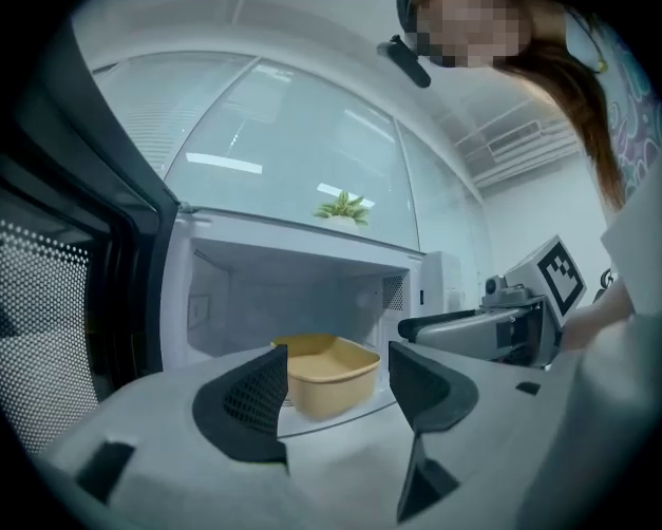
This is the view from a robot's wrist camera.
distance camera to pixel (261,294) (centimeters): 37.5
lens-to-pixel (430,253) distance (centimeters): 23.8
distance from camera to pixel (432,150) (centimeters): 120.9
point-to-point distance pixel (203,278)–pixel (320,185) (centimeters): 49.9
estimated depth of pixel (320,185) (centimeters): 54.9
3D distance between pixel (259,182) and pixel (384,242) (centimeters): 44.9
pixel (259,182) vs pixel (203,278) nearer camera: pixel (203,278)
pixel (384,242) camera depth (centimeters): 21.3
